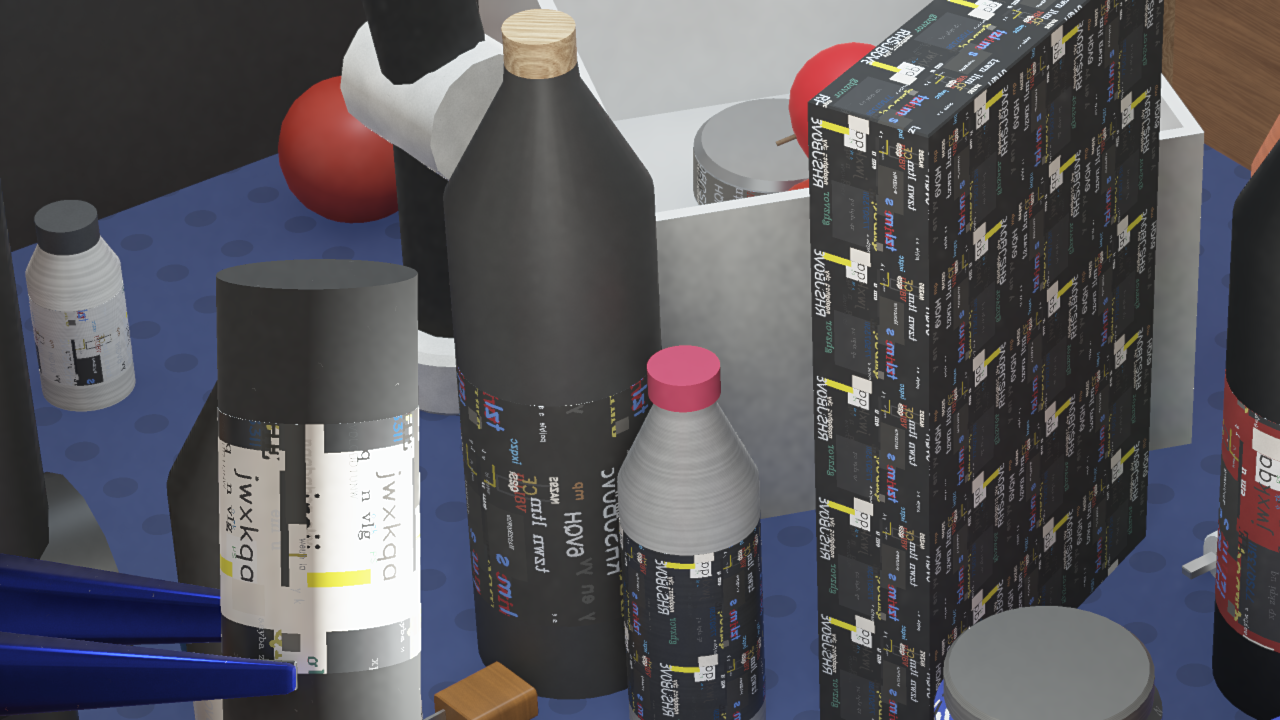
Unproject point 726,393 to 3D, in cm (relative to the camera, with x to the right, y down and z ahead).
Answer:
(3.9, 1.5, 186.6)

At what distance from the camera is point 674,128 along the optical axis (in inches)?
86.84

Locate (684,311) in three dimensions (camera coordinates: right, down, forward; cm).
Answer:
(2.0, -2.2, 183.7)

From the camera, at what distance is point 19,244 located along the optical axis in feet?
7.703

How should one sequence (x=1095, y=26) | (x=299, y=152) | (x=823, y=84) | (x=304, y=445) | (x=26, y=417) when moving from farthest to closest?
1. (x=299, y=152)
2. (x=823, y=84)
3. (x=1095, y=26)
4. (x=26, y=417)
5. (x=304, y=445)

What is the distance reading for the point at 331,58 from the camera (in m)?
2.420

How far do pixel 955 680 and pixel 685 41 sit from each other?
0.690 m

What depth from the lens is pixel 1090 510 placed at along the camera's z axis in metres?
1.821

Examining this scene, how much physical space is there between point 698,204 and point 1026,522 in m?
0.400

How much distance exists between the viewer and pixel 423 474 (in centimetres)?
195.0

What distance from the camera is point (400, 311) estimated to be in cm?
121.4

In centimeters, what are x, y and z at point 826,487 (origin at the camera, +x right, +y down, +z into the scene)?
(7.7, 5.3, 170.9)

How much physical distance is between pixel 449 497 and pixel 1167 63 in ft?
5.384

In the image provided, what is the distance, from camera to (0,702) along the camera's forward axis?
1.208m

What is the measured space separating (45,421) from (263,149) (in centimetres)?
45.2

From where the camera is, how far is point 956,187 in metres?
1.617

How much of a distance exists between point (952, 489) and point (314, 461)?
0.537 m

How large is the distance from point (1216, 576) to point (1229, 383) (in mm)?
106

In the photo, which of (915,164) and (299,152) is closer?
(915,164)

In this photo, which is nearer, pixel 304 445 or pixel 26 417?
pixel 304 445

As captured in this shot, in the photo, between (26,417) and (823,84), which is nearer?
(26,417)

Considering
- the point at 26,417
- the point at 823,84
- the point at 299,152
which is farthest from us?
the point at 299,152

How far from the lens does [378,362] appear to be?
1209 millimetres
